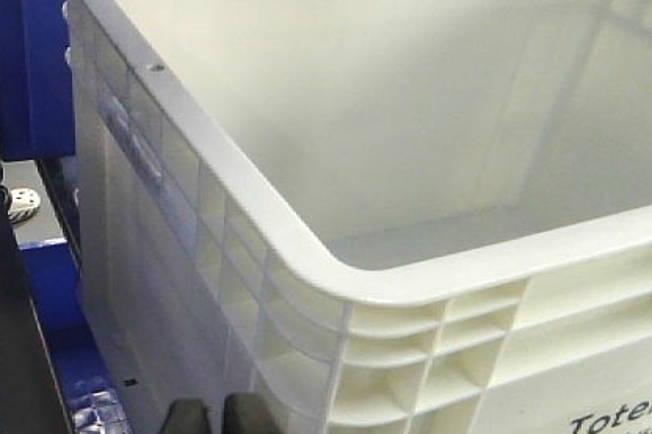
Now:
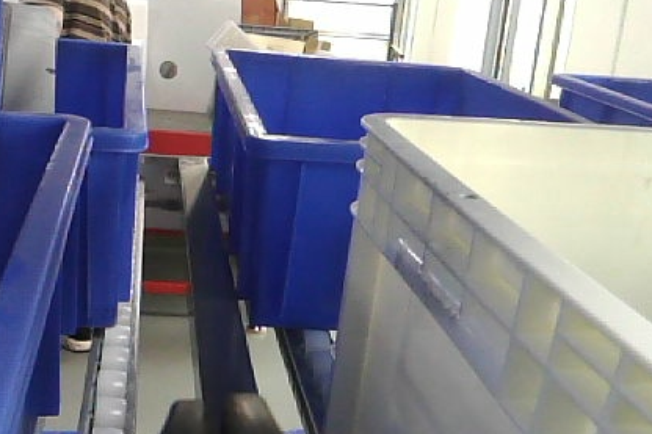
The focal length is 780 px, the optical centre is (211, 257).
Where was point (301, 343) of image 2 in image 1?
[59, 171]
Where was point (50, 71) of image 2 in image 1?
out of view
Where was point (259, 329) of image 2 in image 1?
[14, 162]
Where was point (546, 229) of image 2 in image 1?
[258, 49]
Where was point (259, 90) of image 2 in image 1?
out of view
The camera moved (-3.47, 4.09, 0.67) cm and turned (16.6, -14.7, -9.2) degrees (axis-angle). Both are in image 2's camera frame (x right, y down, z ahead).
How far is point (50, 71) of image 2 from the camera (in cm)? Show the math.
Same point in image 1: out of view, so can't triangulate
Estimated depth: about 71.7 cm
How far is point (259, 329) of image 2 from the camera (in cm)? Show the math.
Same point in image 1: (14, 162)
Lens distortion: small
Without the rotation = (14, 162) rotated by (-16.6, 14.7, 9.2) degrees = (217, 376)
Parallax in y = 376 - 329 = 47 px
Pixels from centre = 376 - 257 = 119 px
Depth = (focal length * move down - pixels from centre * move ahead) / parallax = (780 * 4.09 - 119 * 0.67) / 47 = (3190.2 - 79.73) / 47 = 3110.47 / 47 = 66.2 cm
